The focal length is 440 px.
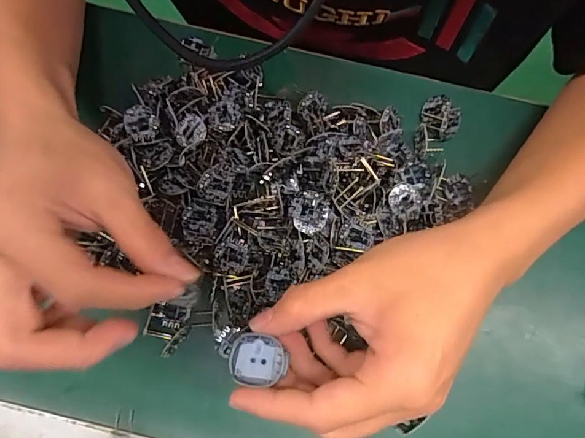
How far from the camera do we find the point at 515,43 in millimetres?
301

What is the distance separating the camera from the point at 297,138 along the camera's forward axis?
12.30 inches

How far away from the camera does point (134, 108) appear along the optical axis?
30.6cm

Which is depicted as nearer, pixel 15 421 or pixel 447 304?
pixel 447 304

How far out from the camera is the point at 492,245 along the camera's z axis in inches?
7.99

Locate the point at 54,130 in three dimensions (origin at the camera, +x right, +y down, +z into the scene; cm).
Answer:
(-11.1, -4.1, 20.9)

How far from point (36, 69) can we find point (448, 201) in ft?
0.879

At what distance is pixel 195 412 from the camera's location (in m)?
0.289

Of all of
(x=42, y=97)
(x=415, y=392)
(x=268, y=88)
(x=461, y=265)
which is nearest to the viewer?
(x=415, y=392)

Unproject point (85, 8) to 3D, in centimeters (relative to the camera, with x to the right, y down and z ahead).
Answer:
(-15.0, -15.3, 32.4)

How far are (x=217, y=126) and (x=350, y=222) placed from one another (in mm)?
114

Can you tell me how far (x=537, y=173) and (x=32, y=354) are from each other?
0.251 meters

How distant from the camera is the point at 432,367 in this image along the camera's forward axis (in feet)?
0.581

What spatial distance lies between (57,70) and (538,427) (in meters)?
0.371

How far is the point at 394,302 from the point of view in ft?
0.620

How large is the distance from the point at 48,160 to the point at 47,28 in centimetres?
11.8

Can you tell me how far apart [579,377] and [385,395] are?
0.206 meters

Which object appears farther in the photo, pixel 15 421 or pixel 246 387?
pixel 15 421

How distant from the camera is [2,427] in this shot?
0.943ft

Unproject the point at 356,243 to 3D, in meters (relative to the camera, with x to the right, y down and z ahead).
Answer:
(0.041, 0.016, 0.278)

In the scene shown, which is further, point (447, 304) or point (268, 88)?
point (268, 88)

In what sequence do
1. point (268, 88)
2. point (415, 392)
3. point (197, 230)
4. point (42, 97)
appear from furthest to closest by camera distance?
point (268, 88), point (197, 230), point (42, 97), point (415, 392)

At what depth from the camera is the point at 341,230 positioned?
0.282 meters
